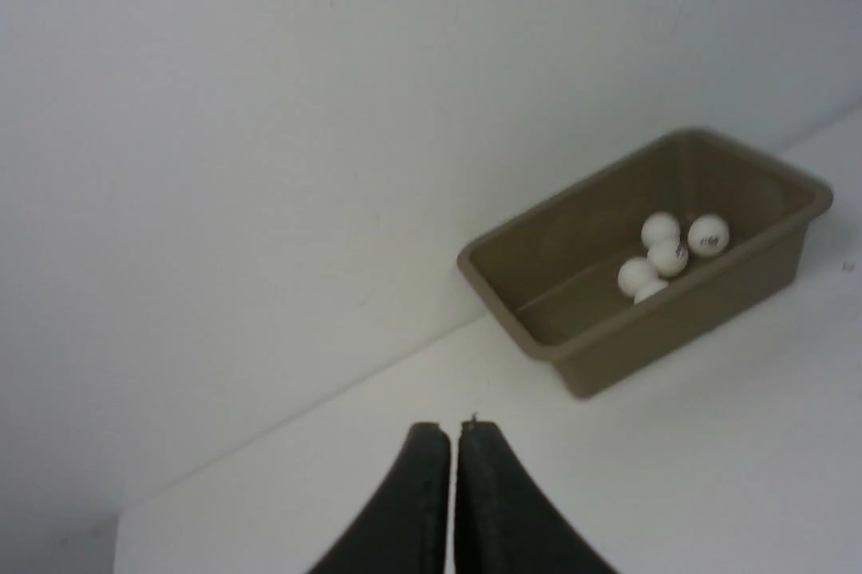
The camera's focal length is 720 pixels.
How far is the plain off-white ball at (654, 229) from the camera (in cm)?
75.7
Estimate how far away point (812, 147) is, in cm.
84.2
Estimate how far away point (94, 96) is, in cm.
59.4
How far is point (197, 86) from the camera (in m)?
0.62
